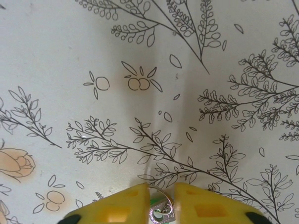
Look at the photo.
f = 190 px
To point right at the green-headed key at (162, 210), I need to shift 0.0 centimeters right and 1.6 centimeters down.
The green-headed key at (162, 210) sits 10.2 centimeters from the camera.
